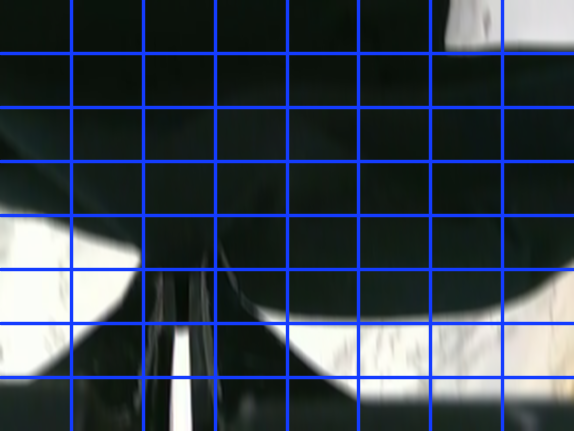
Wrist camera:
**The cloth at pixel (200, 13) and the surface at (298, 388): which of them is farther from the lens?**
the cloth at pixel (200, 13)

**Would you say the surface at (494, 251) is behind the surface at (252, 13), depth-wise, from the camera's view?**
nope

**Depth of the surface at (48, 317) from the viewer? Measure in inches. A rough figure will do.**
14 inches

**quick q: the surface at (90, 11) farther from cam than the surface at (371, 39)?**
nope

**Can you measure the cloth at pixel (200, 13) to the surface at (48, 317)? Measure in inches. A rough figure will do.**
7 inches

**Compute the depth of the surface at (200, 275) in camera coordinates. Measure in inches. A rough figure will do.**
5 inches

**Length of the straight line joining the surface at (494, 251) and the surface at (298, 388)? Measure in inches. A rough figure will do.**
6 inches

